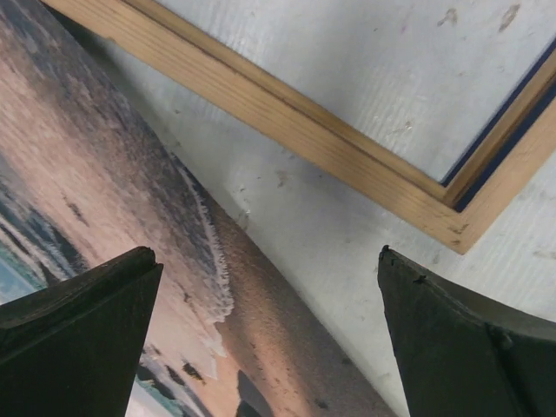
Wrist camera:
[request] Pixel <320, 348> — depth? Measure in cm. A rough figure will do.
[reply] That's 20 cm.
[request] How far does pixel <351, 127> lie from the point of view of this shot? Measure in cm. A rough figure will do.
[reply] The depth is 17 cm.
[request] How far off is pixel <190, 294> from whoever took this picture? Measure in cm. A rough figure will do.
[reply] Maybe 19 cm.
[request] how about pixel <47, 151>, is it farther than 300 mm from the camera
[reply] Nope.
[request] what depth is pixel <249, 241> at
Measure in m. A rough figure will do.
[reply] Roughly 0.18 m.
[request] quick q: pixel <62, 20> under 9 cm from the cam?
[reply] Nope.
